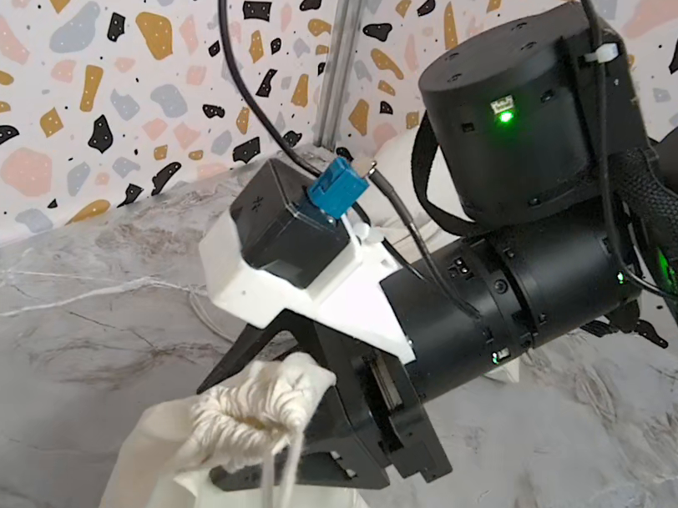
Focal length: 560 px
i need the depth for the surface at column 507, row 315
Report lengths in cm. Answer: Approximately 24.1cm
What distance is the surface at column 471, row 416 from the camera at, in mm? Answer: Approximately 537mm
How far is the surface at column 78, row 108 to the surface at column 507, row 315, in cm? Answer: Approximately 52.3cm
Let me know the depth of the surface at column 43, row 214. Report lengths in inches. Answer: Approximately 23.9in
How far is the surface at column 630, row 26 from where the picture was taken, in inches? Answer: Approximately 26.4in
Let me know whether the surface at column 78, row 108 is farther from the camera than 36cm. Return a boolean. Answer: True
